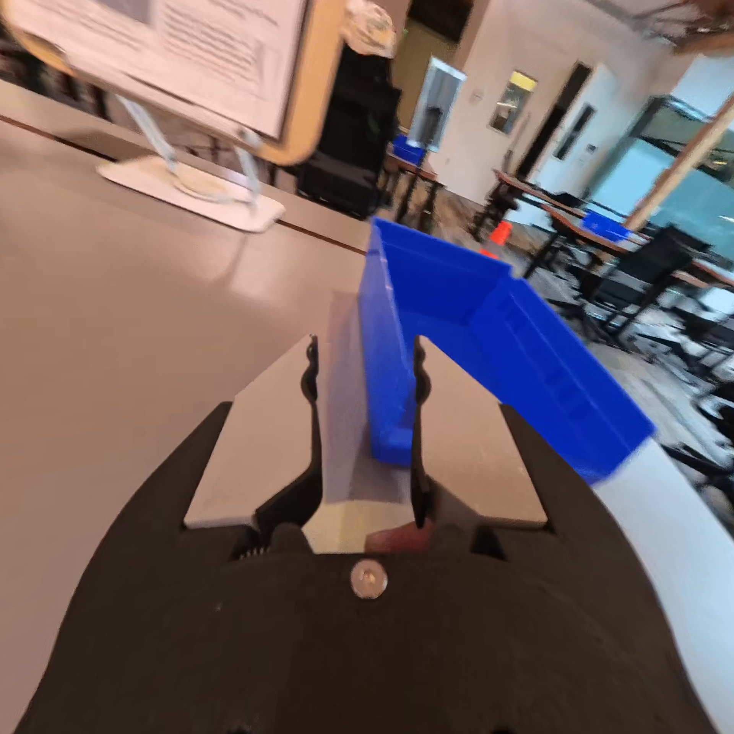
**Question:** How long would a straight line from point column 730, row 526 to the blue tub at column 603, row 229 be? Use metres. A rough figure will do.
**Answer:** ~2.07 metres

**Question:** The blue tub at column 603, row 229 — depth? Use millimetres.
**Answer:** I'd estimate 2413 millimetres.

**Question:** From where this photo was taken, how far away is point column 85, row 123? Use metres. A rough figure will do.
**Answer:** Roughly 0.54 metres.

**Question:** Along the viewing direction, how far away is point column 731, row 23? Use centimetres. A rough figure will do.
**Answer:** The depth is 398 centimetres.

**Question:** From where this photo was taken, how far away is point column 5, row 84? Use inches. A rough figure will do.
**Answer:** Approximately 21 inches.

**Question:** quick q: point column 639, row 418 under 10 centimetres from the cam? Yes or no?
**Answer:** no

